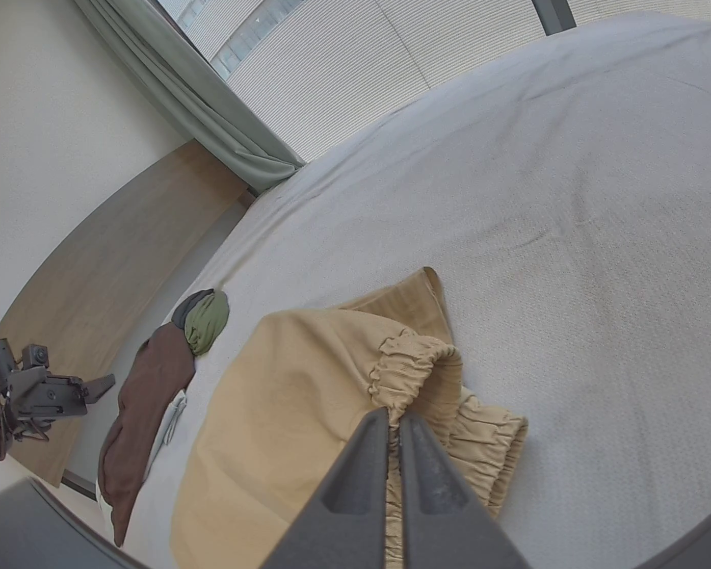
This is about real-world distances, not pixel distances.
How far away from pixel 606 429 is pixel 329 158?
0.974m

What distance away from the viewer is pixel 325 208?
489 mm

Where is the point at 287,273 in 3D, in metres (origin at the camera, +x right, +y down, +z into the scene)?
(-0.103, -0.016, 0.397)

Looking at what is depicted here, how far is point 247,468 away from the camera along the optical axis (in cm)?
13.6

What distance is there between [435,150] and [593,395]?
0.379m

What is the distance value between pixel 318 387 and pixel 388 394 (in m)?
0.060

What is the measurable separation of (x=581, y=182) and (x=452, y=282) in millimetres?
134

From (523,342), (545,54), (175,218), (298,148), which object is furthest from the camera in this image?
(298,148)

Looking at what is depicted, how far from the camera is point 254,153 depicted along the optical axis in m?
1.142

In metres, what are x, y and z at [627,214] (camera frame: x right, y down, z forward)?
(0.171, -0.043, 0.112)

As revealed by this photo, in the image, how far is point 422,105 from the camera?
66.0 centimetres

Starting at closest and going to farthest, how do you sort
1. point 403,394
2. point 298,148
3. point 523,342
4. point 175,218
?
point 403,394 → point 523,342 → point 175,218 → point 298,148

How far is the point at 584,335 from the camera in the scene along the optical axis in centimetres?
9.9

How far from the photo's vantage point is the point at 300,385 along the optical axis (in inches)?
5.87

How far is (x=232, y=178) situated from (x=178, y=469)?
4.362 ft

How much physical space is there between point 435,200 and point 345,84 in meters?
1.032

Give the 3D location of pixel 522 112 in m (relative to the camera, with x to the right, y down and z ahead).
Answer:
(0.227, -0.240, 0.279)

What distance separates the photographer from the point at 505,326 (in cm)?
13.4

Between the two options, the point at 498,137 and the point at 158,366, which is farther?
the point at 158,366

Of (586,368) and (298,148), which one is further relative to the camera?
(298,148)

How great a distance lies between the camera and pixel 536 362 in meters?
0.111

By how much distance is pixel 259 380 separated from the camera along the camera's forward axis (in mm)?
181

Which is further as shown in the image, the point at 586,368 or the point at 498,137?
the point at 498,137
